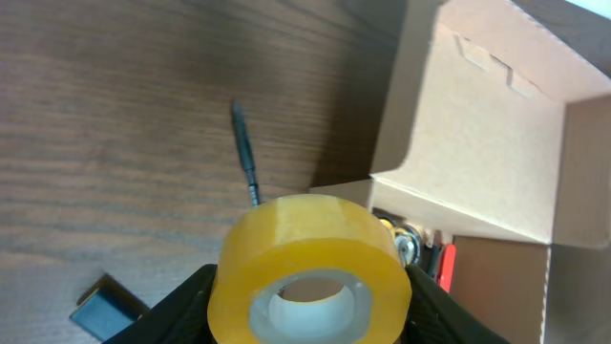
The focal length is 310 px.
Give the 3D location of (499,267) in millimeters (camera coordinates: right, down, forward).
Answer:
(183, 90, 292)

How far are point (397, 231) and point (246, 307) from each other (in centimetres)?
23.2

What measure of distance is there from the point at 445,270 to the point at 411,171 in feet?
0.525

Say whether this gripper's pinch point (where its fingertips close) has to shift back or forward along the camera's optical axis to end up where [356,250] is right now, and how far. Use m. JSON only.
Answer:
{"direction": "back", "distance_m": 0.023}

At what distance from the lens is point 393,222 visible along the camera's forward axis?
284 mm

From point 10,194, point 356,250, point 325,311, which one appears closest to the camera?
point 356,250

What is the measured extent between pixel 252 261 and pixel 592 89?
32.6 cm

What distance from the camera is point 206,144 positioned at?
251 millimetres

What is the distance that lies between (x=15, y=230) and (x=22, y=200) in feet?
0.065

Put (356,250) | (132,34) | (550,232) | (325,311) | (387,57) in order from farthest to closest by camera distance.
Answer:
(387,57), (550,232), (132,34), (325,311), (356,250)

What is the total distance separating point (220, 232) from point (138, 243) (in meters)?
0.058

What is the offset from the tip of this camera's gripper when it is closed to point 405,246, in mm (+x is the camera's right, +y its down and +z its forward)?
(91, 35, 192)

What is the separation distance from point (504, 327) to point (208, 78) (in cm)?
33.6

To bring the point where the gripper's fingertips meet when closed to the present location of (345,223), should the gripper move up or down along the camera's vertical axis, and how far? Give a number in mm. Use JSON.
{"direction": "up", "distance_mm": 21}

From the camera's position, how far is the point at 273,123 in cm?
27.6

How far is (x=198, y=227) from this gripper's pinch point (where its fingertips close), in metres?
0.171

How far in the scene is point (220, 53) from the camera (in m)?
0.262

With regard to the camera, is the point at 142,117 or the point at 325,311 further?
the point at 142,117

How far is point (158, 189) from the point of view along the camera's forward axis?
0.234 m

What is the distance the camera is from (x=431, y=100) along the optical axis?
0.217 meters

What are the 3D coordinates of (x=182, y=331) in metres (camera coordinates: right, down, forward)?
(-0.027, 0.034, 0.066)

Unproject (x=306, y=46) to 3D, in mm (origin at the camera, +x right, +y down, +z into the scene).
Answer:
(-1, -121, 297)

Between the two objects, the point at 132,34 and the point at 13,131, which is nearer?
the point at 13,131

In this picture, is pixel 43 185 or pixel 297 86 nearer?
pixel 43 185

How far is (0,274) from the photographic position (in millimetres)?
194

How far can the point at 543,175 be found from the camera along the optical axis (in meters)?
0.264

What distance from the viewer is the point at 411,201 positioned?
22.9 cm
